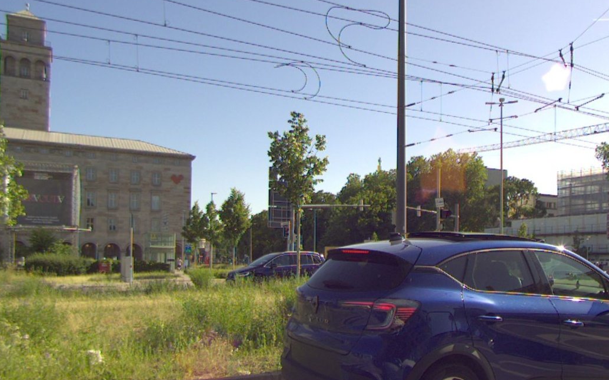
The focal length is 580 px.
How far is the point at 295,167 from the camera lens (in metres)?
20.4

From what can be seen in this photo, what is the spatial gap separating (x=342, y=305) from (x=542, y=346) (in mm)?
1691

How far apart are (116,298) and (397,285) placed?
12.4 m

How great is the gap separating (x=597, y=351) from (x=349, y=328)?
239 cm

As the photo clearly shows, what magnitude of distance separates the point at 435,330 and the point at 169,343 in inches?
163

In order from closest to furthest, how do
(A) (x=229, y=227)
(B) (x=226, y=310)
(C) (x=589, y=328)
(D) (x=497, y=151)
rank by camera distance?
(C) (x=589, y=328), (B) (x=226, y=310), (A) (x=229, y=227), (D) (x=497, y=151)

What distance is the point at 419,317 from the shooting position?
12.8 ft

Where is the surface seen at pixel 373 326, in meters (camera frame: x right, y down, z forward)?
(0.48, 0.91, 3.92)

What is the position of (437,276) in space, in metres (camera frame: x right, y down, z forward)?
(0.97, 0.61, 4.11)

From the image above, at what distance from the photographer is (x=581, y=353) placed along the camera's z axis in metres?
4.58

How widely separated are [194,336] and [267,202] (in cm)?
3397

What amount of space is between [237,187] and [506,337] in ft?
134

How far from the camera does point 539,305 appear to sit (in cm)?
446

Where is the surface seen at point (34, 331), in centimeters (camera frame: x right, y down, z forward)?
(-320, 163, 707)

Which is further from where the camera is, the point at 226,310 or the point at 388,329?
the point at 226,310

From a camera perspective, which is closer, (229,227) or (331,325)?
(331,325)

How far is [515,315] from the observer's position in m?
4.28

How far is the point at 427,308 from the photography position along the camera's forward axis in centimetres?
393

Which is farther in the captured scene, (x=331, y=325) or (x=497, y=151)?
(x=497, y=151)

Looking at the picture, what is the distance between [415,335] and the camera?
3.80 metres

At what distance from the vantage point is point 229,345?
763 cm

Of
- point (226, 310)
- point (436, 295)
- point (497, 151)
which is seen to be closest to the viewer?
point (436, 295)

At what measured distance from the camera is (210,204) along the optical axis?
51223 mm
